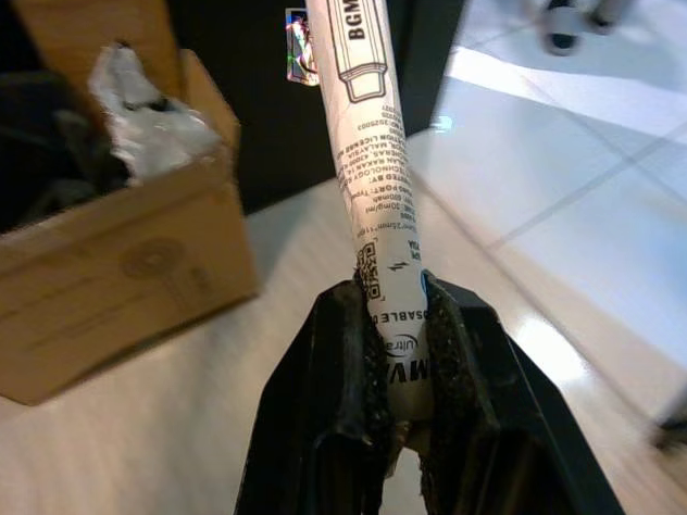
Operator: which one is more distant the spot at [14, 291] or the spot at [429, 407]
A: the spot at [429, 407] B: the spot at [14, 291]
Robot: B: the spot at [14, 291]
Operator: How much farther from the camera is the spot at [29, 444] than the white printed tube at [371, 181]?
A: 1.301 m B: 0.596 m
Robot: B: 0.596 m
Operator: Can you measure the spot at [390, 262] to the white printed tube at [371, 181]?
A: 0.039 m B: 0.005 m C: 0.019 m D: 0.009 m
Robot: C: 0.019 m
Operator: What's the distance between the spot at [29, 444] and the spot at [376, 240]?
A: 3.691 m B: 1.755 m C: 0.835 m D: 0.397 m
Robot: C: 0.835 m
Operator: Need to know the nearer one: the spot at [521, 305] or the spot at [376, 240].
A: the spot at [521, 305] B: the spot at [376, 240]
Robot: B: the spot at [376, 240]
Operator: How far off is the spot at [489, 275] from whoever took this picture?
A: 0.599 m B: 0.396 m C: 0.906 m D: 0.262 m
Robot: C: 0.906 m
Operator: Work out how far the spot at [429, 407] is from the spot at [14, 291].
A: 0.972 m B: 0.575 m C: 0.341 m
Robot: B: 0.575 m
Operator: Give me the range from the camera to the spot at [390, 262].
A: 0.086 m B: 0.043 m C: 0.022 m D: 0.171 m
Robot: A: 0.086 m
